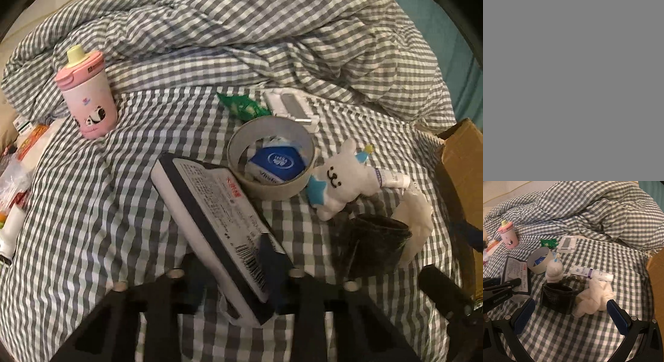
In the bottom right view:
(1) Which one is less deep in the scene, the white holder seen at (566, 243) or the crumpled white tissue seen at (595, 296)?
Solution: I'd say the crumpled white tissue.
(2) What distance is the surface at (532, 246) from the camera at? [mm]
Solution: 331 mm.
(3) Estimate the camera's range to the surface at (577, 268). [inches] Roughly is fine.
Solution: It's 10 in away.
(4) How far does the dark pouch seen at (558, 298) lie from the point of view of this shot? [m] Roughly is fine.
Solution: Depth: 0.15 m.
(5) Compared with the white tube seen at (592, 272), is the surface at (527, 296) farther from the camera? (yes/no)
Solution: No.
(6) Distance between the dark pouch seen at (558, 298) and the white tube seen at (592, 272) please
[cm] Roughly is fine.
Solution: Roughly 11 cm.
